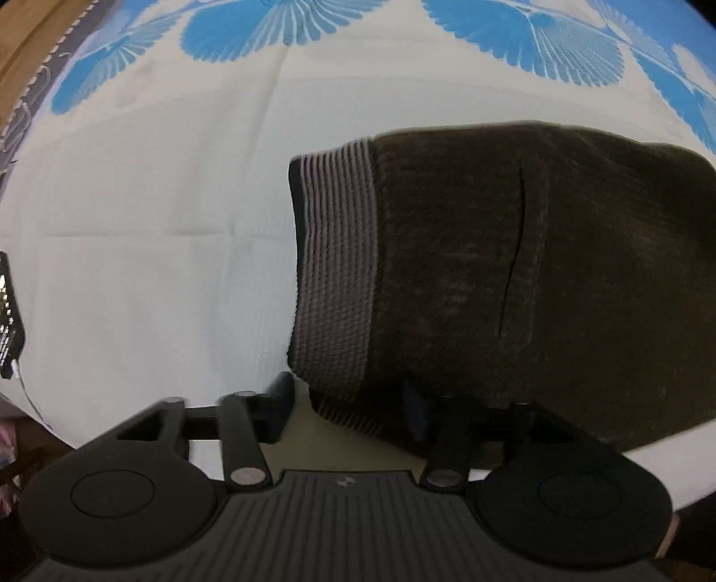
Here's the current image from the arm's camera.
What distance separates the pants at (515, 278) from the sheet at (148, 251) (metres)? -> 0.244 m
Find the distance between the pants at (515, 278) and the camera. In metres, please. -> 0.144 m
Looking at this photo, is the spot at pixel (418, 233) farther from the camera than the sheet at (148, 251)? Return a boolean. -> false
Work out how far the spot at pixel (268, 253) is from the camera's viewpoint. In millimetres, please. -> 207 mm
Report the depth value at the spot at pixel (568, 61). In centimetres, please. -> 21.3 cm
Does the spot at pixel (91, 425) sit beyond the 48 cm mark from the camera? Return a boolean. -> false
